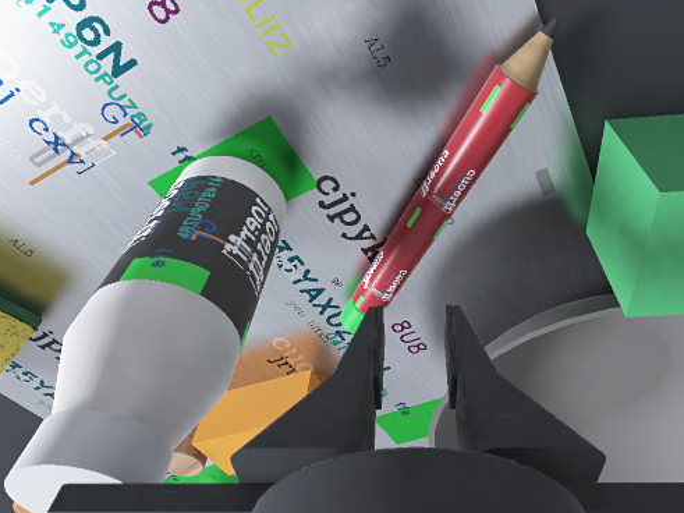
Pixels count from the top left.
[INFO] the marker lateral displacement from the jaws: Right 0.014 m.
[INFO] required lateral move for the bowl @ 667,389: Right.
[INFO] gripper lateral delta to the bottle: Left 0.064 m.
[INFO] distance, fingertips to the block @ 248,414: 0.163 m.
[INFO] range to the surface at 482,42 from gripper tips: 0.094 m.
